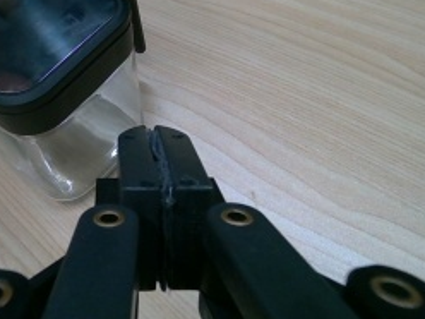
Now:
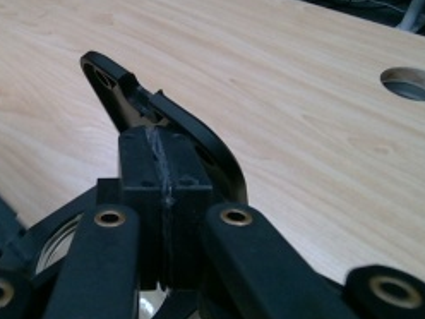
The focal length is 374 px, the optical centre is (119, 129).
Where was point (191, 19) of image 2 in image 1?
out of view
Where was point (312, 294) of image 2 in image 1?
on the gripper
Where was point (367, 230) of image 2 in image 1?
[302, 37]
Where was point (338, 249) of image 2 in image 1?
[274, 54]
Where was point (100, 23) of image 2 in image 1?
out of view
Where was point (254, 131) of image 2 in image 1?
out of view
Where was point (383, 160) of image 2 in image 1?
out of view
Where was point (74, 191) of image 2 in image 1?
hidden
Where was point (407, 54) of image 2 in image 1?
out of view
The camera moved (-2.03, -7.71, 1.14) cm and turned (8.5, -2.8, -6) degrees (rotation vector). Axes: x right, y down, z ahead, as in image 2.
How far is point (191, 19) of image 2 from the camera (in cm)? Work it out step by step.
Same point in image 1: out of view, so can't triangulate
Depth by eye: about 45.1 cm
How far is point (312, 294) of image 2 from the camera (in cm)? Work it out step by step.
Same point in image 1: it moves with the camera, so can't triangulate
Depth by eye: about 5.0 cm
